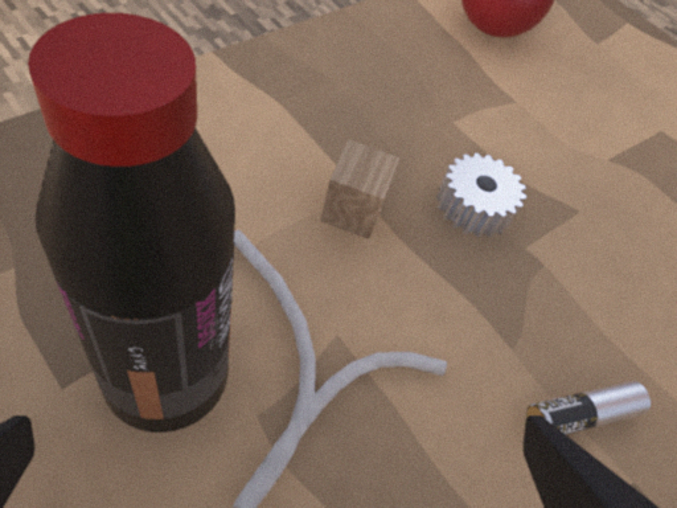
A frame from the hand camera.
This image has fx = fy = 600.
* **estimated 3D distance, the battery at (594, 406) to the spot at (665, 373) (centimetres):** 5.6
* **depth reading for the battery at (594, 406) (centimetres):** 23.8
* **the gear at (476, 203) depth (centimetres):** 28.6
